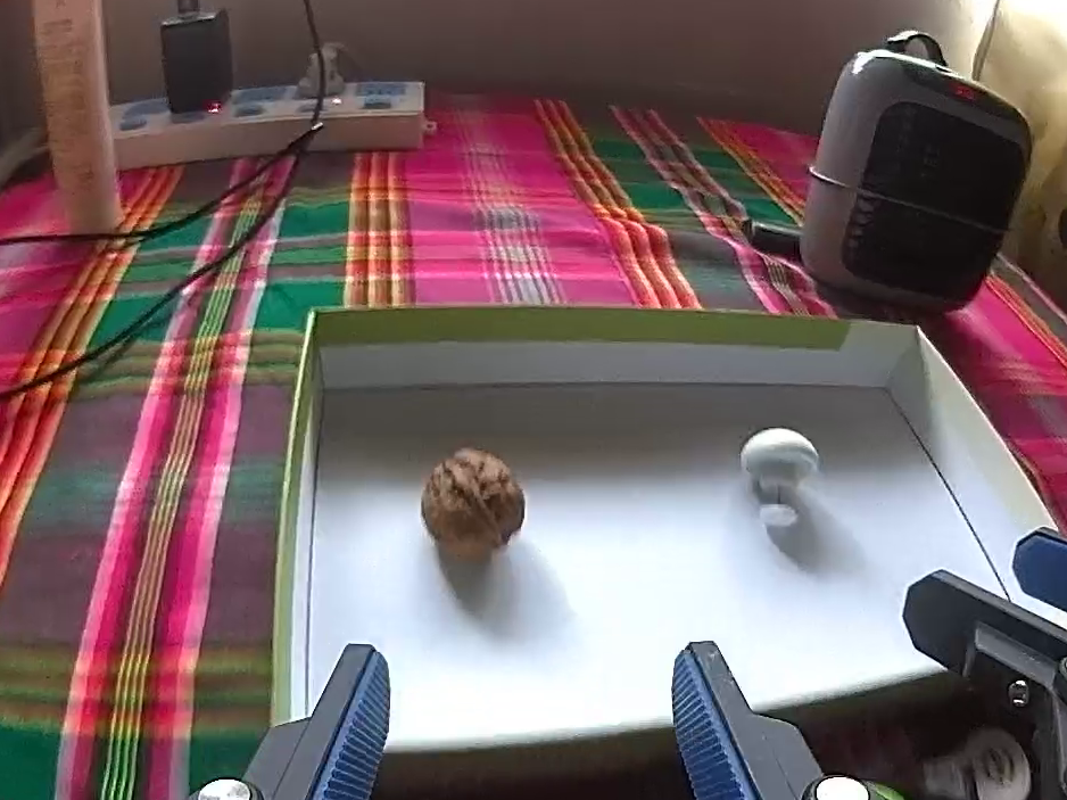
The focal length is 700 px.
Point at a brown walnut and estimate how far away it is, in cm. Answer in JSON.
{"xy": [474, 502], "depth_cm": 18.4}
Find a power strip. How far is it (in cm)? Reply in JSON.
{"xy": [270, 124], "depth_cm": 36.7}
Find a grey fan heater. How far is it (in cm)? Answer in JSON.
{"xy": [912, 198], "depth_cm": 28.5}
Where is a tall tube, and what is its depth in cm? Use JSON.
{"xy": [76, 101], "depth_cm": 25.2}
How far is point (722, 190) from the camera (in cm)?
41.3
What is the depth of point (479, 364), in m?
0.239
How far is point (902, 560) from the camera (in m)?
0.216
